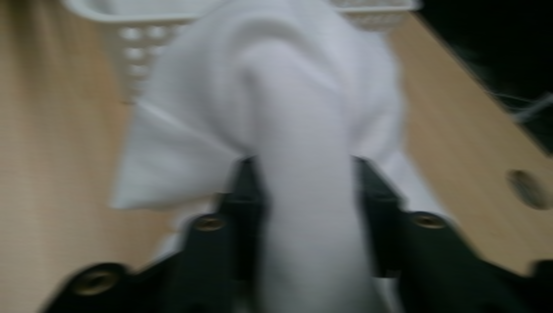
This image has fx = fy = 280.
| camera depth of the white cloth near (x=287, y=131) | 7.9 centimetres |
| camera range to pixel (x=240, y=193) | 7.7 centimetres |
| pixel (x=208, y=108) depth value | 9.8 centimetres |
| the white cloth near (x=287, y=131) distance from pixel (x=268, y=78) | 1.7 centimetres |
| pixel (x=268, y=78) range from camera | 8.4 centimetres |
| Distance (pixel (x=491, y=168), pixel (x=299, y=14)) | 34.1 centimetres |
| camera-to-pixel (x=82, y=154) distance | 19.5 centimetres |
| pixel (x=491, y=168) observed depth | 32.4 centimetres |
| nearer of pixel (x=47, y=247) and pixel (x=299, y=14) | pixel (x=299, y=14) |
